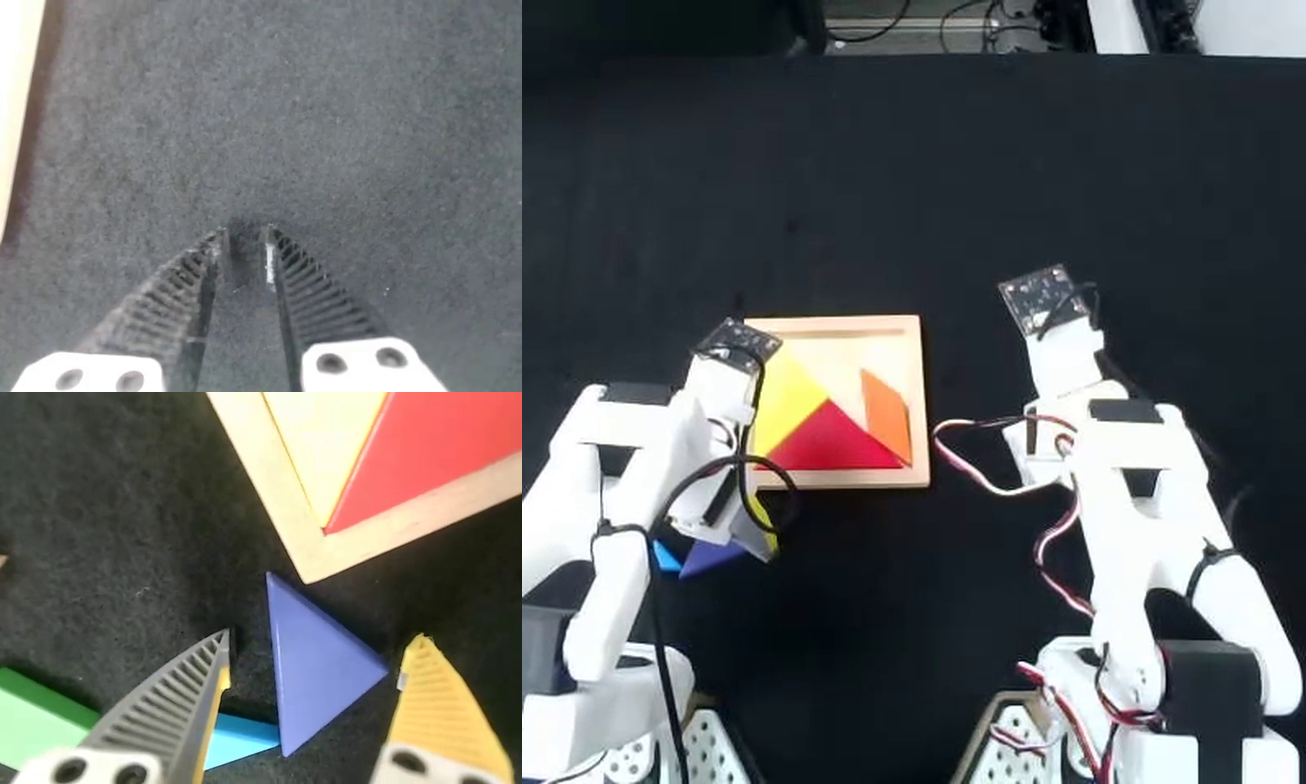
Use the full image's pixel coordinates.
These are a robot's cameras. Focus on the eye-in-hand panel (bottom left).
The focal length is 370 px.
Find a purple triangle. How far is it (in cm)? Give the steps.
Pixel: (313, 669)
Endpoints: (274, 664), (378, 656)
Size in pixels = √((378 - 274)² + (664 - 656)²) = 104 px
Real size ≈ 3.2 cm
Depth = focal length × real size / size in pixels = 370 × 3.2 / 104 = 11.4 cm
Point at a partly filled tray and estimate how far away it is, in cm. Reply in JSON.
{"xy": [270, 482], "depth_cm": 8.7}
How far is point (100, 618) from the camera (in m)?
0.111
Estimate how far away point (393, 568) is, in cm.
10.4
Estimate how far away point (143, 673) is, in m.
0.122
